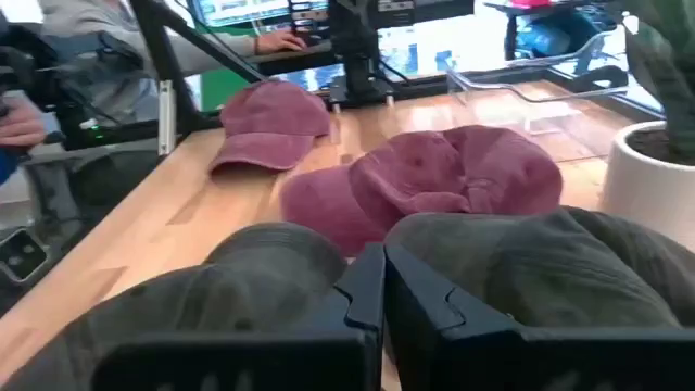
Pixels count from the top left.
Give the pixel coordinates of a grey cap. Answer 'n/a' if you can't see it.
(543, 261)
